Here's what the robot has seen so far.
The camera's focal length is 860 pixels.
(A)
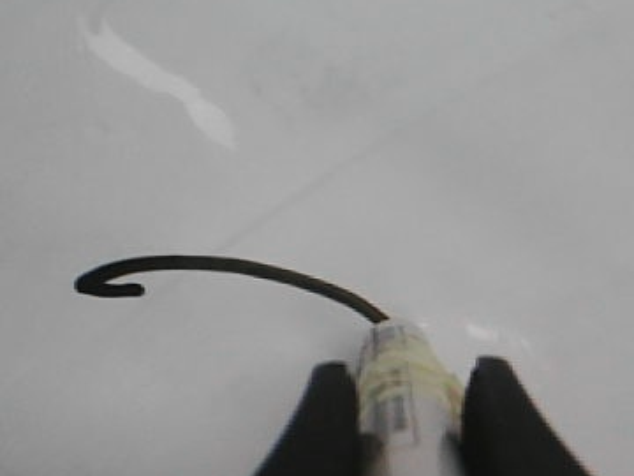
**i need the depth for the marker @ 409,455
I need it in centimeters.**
The distance from the camera to the marker @ 409,455 is 9.4 cm.

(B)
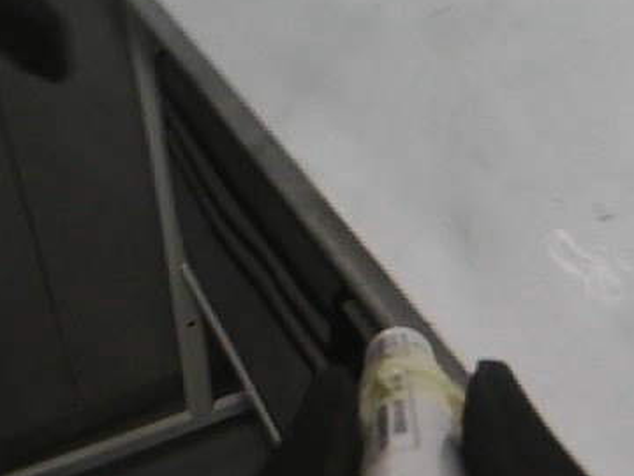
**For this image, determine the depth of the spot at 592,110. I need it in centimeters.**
From the lens, the spot at 592,110 is about 38.2 cm away.

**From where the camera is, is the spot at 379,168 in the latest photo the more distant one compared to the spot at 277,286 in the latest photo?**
no

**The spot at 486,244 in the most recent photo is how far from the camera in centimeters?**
The camera sees the spot at 486,244 in the most recent photo at a depth of 40.2 cm.

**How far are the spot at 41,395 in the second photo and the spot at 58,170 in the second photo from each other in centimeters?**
The distance separating the spot at 41,395 in the second photo and the spot at 58,170 in the second photo is roughly 38.4 cm.

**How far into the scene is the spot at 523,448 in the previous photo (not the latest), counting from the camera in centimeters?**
By my estimate, the spot at 523,448 in the previous photo (not the latest) is 9.0 cm from the camera.

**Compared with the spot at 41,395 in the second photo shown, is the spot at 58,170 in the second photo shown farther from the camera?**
no

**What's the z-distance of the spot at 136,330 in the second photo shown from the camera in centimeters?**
The distance from the camera to the spot at 136,330 in the second photo shown is 124.6 cm.

